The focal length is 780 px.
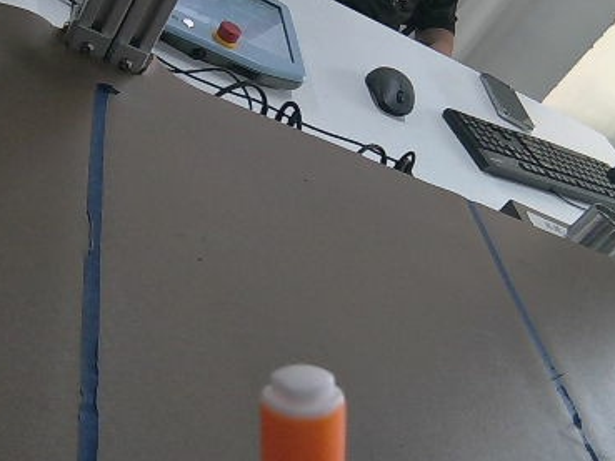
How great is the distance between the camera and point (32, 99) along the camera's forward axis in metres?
0.525

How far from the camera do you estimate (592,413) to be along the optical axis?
65.0 centimetres

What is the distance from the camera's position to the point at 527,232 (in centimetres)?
84.6

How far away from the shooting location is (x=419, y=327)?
0.596m

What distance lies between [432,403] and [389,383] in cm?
3.5

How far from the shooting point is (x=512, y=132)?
134.1cm

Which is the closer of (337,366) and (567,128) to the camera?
(337,366)

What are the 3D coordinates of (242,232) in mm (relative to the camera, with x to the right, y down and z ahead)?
(-47, 1, 555)

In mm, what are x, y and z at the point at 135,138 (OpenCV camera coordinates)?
(-126, -67, 561)

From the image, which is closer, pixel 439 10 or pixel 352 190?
pixel 352 190

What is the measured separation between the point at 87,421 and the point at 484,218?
533mm

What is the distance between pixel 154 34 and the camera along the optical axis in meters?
0.592

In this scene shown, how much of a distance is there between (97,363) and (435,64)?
1.165 m

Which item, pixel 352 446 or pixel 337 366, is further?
pixel 337 366

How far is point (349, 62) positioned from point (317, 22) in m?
0.106

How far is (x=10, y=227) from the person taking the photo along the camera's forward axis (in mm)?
432

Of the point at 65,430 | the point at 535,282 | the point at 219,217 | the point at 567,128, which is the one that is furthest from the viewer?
the point at 567,128

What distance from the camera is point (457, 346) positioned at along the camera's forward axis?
0.607m

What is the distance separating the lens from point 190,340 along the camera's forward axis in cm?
45.1

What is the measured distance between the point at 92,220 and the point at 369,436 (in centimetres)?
21.5

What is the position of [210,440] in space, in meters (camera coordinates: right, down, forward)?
(-0.051, 0.109, 0.408)

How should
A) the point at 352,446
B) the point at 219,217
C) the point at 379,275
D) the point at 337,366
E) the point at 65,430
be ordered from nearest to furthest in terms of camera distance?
the point at 65,430 → the point at 352,446 → the point at 337,366 → the point at 219,217 → the point at 379,275

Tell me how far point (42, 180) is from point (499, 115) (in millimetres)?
1085
